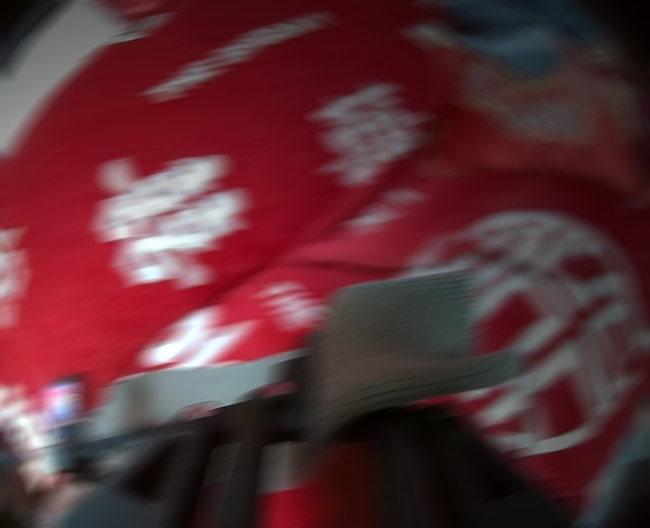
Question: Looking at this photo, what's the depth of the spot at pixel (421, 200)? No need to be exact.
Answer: around 0.32 m

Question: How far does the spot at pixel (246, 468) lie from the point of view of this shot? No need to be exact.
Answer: around 0.05 m

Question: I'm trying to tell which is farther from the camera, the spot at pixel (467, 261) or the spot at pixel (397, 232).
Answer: the spot at pixel (397, 232)

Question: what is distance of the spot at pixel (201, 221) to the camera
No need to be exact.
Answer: around 0.30 m

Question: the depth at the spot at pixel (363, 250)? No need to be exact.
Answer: around 0.31 m

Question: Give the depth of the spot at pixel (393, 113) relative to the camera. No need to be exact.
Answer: around 0.34 m

